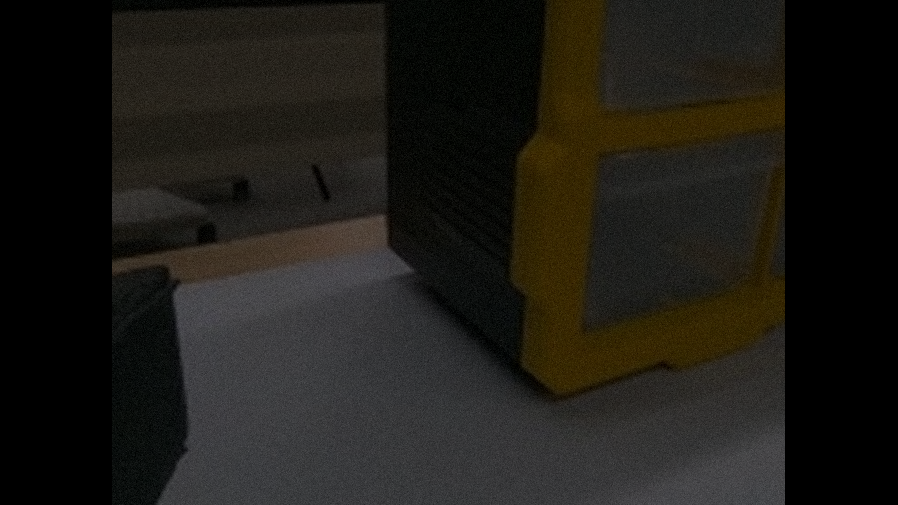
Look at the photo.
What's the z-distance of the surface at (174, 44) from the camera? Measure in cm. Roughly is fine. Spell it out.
One hundred forty-two centimetres
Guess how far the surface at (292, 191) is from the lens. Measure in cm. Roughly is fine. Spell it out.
Two hundred twenty-one centimetres
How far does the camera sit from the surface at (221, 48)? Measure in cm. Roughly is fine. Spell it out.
One hundred forty-seven centimetres
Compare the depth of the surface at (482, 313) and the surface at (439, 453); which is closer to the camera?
The surface at (439, 453)
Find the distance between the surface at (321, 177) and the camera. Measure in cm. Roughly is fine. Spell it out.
Two hundred twenty-nine centimetres
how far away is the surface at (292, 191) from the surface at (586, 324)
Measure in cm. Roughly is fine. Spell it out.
One hundred ninety-five centimetres
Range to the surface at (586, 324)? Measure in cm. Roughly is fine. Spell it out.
Thirty-three centimetres
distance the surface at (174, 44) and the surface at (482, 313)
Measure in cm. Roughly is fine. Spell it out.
One hundred twenty-six centimetres
